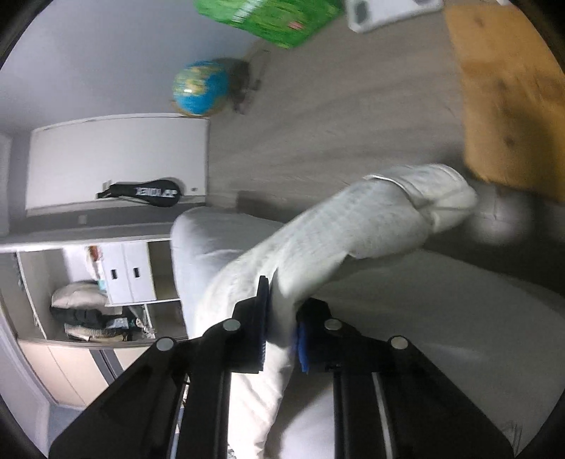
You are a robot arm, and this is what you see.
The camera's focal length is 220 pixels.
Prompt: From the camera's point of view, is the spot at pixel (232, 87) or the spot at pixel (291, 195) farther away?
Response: The spot at pixel (232, 87).

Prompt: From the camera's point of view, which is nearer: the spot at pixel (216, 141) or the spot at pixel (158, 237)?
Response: The spot at pixel (158, 237).

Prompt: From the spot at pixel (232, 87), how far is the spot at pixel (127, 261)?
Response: 1.35m.

